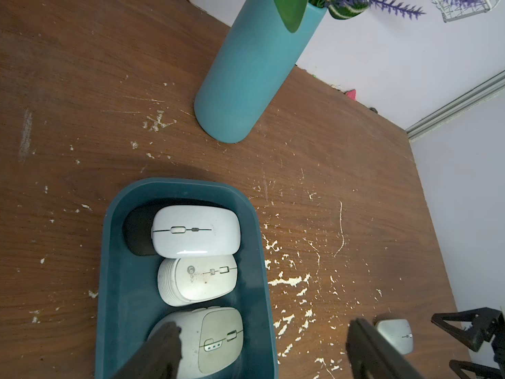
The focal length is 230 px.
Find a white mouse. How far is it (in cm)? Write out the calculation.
Pixel: (190, 231)
Edge pixels: (151, 231), (239, 231)
Size in the image = 239 - 151 = 88 px
Physical size ~ 10.3 cm
Depth = focal length * physical size / size in the image = 230 * 10.3 / 88 = 26.9 cm
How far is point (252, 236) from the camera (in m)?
0.29
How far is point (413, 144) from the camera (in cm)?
82.1
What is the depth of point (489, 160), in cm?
64.8
